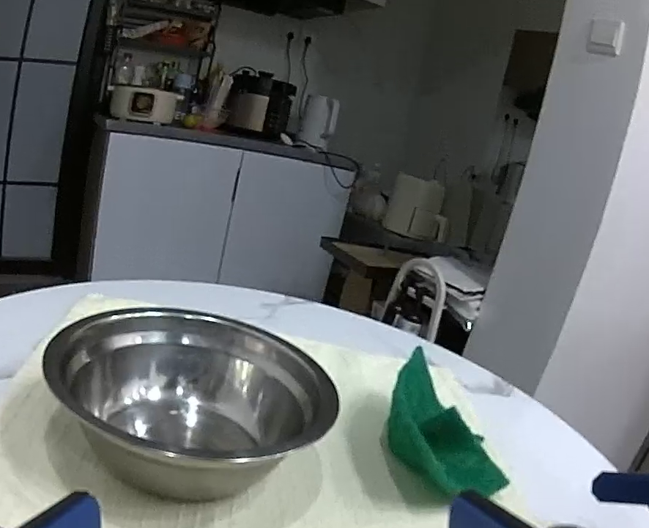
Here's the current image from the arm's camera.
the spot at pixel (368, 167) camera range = 233 cm
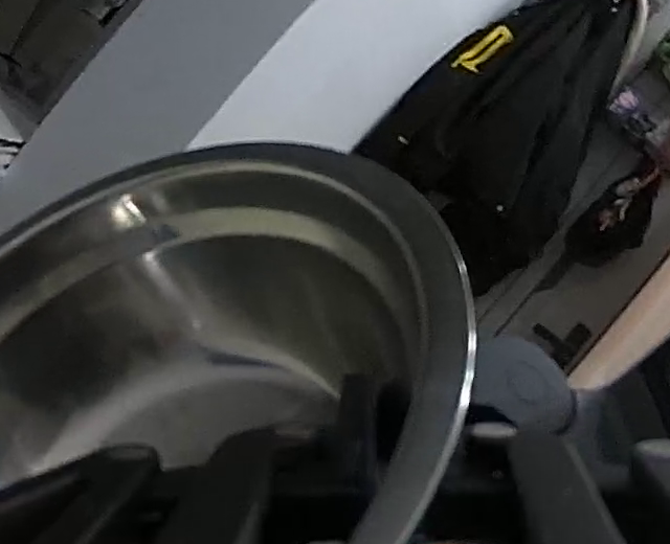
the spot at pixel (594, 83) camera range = 150 cm
